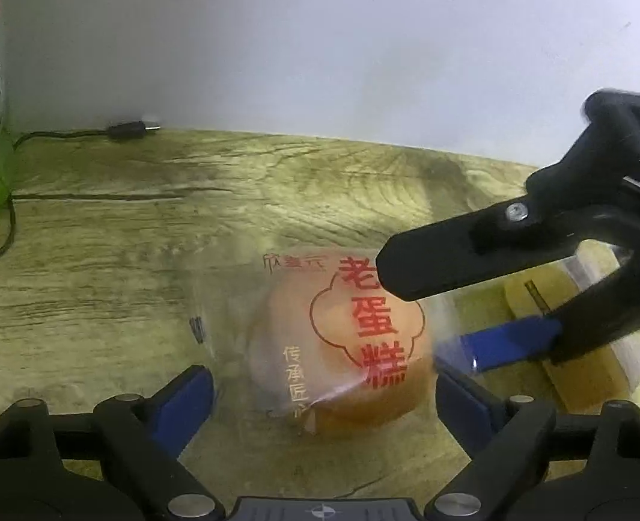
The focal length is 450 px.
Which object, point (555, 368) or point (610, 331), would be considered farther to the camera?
point (555, 368)

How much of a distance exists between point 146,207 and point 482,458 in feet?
0.584

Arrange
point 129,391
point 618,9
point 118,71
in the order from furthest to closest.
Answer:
point 618,9 > point 118,71 > point 129,391

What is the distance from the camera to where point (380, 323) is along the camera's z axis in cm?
15.7

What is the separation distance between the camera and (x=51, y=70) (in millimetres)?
164

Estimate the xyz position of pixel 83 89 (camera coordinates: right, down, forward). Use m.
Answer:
(-0.112, -0.081, 0.182)

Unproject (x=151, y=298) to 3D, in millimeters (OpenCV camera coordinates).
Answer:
(-70, 15, 179)

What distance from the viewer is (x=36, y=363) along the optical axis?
0.476 ft

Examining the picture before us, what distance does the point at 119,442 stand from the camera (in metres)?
0.076

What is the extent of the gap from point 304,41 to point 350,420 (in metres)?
0.170

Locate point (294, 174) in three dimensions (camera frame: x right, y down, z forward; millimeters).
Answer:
(-14, -48, 246)

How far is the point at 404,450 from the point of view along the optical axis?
0.621 ft

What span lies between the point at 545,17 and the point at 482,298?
0.574 ft

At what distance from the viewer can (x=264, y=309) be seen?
0.527ft

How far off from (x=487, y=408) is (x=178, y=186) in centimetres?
17.2

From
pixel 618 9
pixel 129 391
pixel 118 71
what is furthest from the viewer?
pixel 618 9

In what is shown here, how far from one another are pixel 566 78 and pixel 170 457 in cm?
32.6

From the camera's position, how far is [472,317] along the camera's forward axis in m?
0.247

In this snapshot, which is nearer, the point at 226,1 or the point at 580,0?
the point at 226,1

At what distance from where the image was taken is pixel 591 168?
0.083 m

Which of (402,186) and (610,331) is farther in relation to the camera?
(402,186)

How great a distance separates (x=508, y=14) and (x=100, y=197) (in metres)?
0.233

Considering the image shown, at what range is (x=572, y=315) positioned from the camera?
176mm
